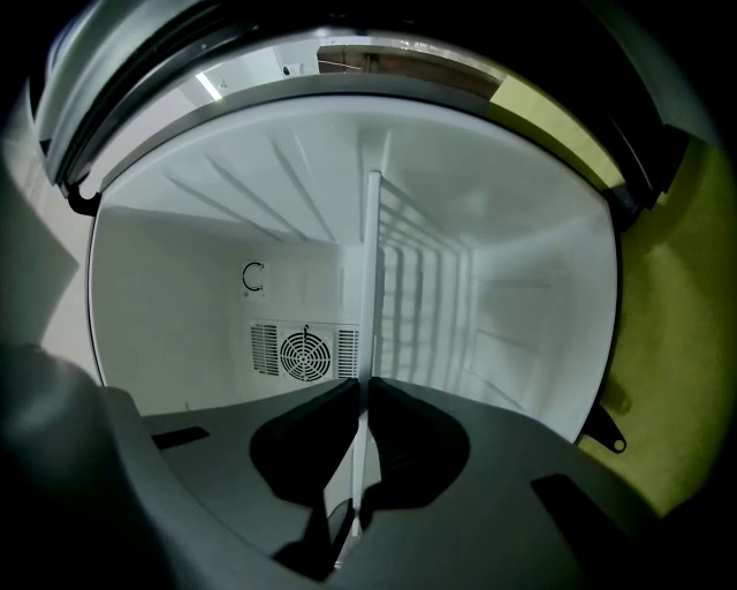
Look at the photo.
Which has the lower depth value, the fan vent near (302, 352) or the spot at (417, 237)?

spot at (417, 237)

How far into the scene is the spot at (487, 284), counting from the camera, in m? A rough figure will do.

0.20

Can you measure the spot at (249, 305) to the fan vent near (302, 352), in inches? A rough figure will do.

5

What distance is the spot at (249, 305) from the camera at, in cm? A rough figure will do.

25

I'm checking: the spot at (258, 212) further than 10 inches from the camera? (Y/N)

N

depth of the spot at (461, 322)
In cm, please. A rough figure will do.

25

